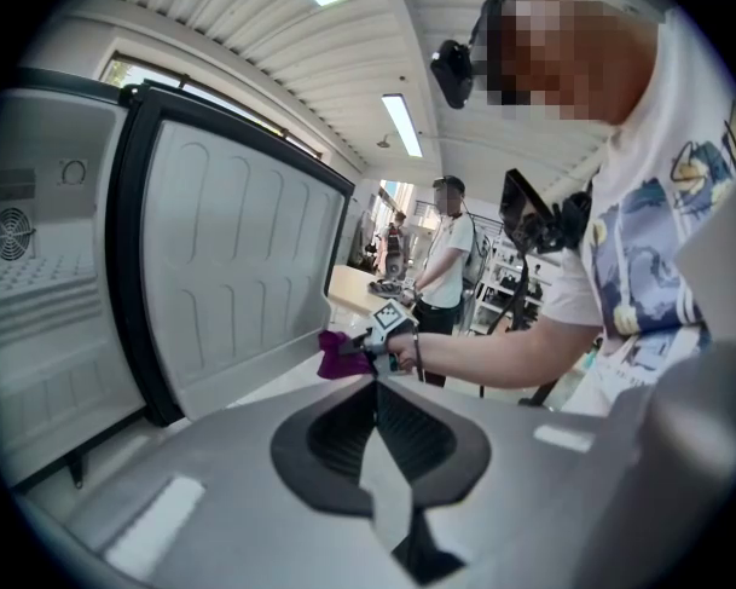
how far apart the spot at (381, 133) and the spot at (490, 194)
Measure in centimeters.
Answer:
approximately 245.5 cm
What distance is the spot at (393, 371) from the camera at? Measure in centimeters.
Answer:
approximately 34.9 cm
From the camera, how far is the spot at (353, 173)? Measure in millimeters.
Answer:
approximately 3436 mm
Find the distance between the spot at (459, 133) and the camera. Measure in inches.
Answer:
approximately 65.4 in
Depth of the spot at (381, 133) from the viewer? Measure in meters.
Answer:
approximately 2.291 m
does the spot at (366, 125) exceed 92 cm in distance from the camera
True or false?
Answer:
true
